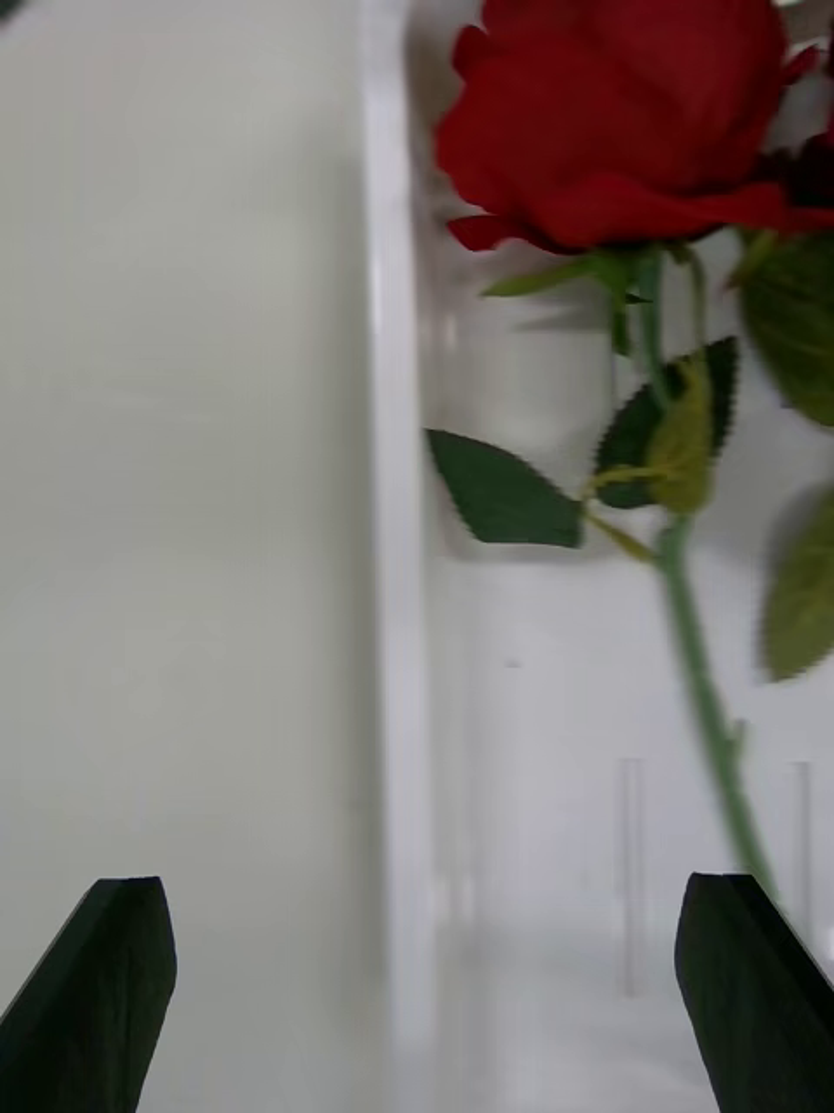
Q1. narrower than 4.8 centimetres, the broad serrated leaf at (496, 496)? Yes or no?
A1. Yes.

